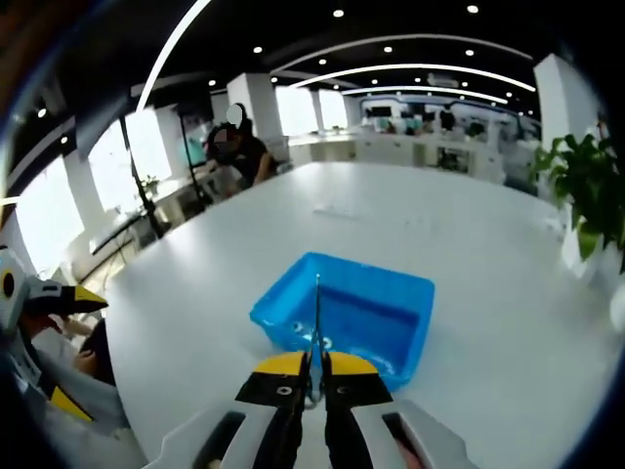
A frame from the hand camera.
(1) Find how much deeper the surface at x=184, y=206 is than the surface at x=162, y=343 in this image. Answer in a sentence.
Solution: The depth gap between the surface at x=162, y=343 and the farther surface at x=184, y=206 is 202 cm.
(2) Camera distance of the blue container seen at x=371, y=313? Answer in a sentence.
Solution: The depth of the blue container seen at x=371, y=313 is 24 cm.
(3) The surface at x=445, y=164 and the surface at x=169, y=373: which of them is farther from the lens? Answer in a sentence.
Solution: Of the two, the surface at x=445, y=164 and the surface at x=169, y=373, the farther is the surface at x=445, y=164.
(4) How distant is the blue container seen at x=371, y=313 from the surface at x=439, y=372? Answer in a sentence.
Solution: The distance separating the surface at x=439, y=372 and the blue container seen at x=371, y=313 is roughly 11 cm.
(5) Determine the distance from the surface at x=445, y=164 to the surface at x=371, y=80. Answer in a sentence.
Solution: The actual distance between the surface at x=445, y=164 and the surface at x=371, y=80 is close to 301 cm.
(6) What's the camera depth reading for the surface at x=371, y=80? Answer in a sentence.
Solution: From the viewpoint of this photo, the surface at x=371, y=80 is 395 cm away.
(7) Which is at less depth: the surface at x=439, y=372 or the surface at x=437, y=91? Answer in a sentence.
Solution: Of the surface at x=437, y=91 and the surface at x=439, y=372, the one nearer the lens is the surface at x=439, y=372.
